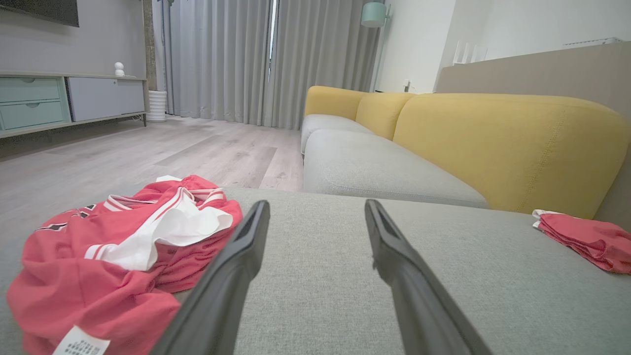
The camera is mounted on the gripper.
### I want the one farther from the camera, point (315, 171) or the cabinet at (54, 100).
The cabinet at (54, 100)

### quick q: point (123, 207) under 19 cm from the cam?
No

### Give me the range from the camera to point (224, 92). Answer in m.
3.527 m

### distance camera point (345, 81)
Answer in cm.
358.1 cm

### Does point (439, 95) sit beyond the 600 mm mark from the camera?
Yes

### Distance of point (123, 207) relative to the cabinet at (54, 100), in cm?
203.4 cm

